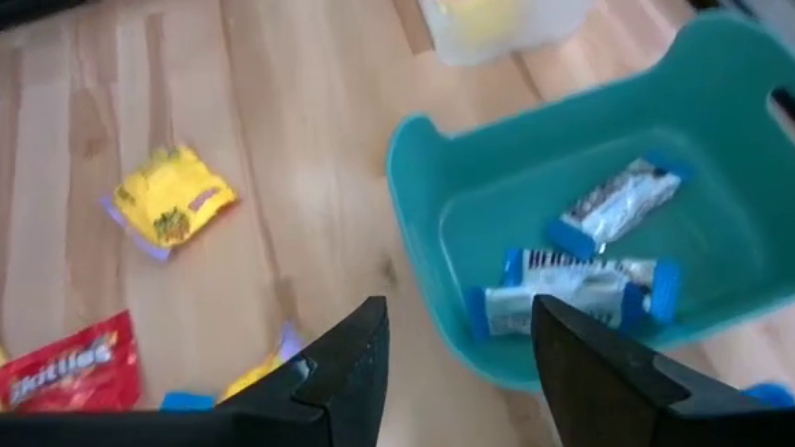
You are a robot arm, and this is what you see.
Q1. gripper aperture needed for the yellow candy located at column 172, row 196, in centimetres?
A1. 6 centimetres

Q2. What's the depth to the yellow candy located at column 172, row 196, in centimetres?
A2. 30 centimetres

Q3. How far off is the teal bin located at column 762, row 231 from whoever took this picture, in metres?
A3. 0.25 metres

